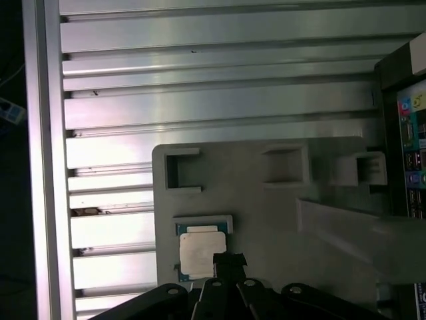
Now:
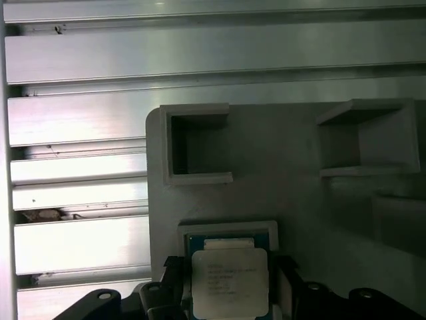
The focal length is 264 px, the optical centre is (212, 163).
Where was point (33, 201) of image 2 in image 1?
[82, 202]
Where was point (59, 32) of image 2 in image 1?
[96, 93]
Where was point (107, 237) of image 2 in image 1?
[127, 225]
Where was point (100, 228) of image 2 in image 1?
[123, 219]
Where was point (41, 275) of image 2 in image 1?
[86, 249]
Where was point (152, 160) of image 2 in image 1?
[155, 177]
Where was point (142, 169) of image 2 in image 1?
[149, 182]
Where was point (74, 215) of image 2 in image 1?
[106, 212]
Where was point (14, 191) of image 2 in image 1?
[70, 196]
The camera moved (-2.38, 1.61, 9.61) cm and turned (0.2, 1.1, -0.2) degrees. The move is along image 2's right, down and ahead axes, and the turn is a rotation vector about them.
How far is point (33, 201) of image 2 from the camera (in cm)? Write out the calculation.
Same point in image 1: (82, 202)
Lens distortion: small
Corrected for the turn = (82, 202) rotated by (-0.2, -1.1, 0.2) degrees = (75, 203)
Disparity in x = 75 - 33 = 42 px
Pixels from centre = 75 - 212 = -137 px
Depth = (focal length × move right - pixels from centre × move ahead) / disparity = (264 × (-2.38) - (-137) × 9.61) / 42 = (-628.32 - (-1316.57)) / 42 = 688.25 / 42 = 16.4 cm
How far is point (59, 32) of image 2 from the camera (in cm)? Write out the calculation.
Same point in image 1: (96, 93)
Lens distortion: small
Corrected for the turn = (96, 93) rotated by (-0.2, -1.1, 0.2) degrees = (90, 93)
Disparity in y = 93 - 32 = 61 px
Pixels from centre = 93 - 163 = -70 px
Depth = (focal length × move down - pixels from centre × move ahead) / disparity = (264 × 1.61 - (-70) × 9.61) / 61 = (425.04 - (-672.7)) / 61 = 1097.74 / 61 = 18.0 cm
